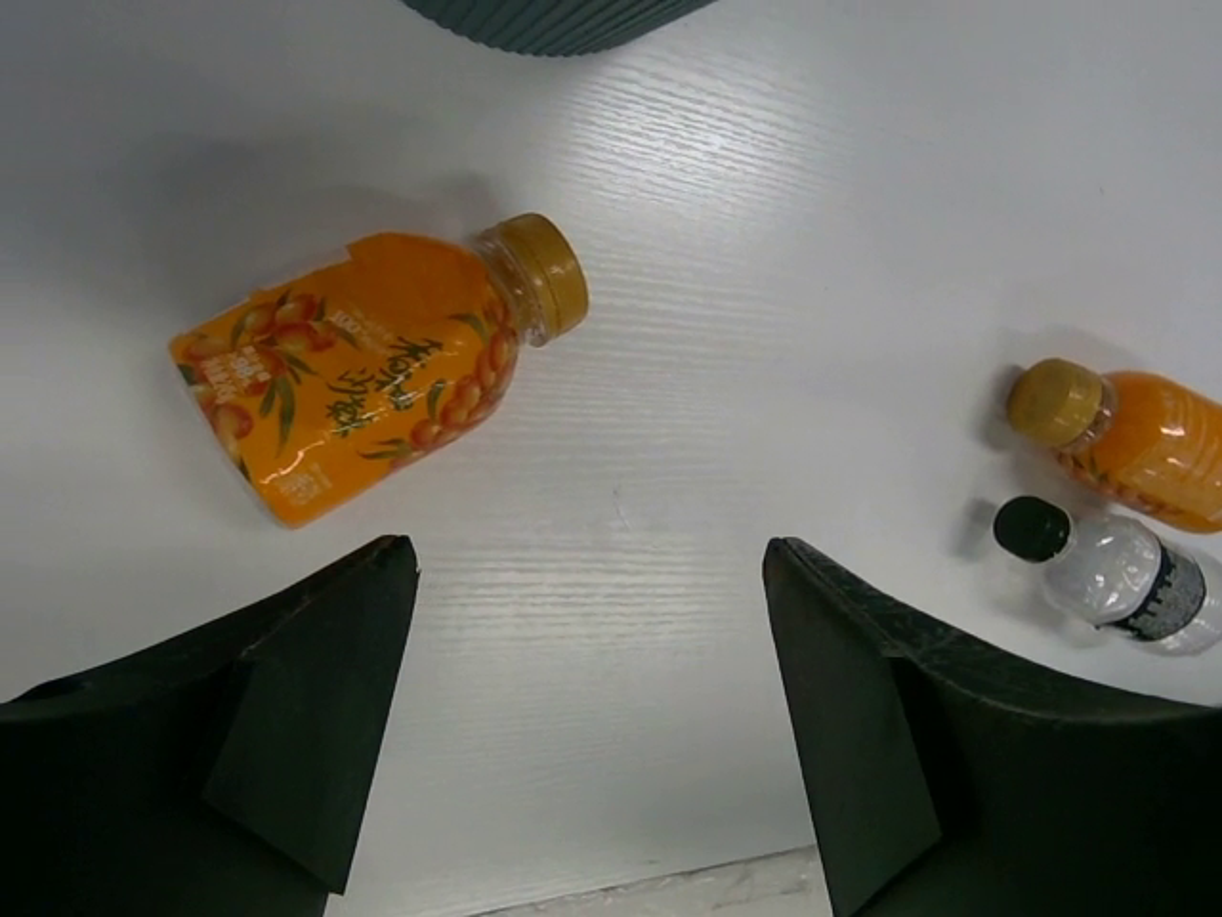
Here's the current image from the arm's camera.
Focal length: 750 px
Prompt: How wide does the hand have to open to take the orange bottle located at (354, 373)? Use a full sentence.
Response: For the orange bottle located at (354, 373), the width is 6.1 centimetres.

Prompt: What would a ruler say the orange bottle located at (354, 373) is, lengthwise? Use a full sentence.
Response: The estimate for the length of the orange bottle located at (354, 373) is 11.4 centimetres.

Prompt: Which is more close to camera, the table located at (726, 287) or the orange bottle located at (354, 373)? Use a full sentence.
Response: Checking the table located at (726, 287) against the orange bottle located at (354, 373), the one with less depth is the orange bottle.

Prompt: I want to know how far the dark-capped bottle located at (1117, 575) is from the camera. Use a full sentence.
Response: The distance from the camera to the dark-capped bottle located at (1117, 575) is 35.7 centimetres.

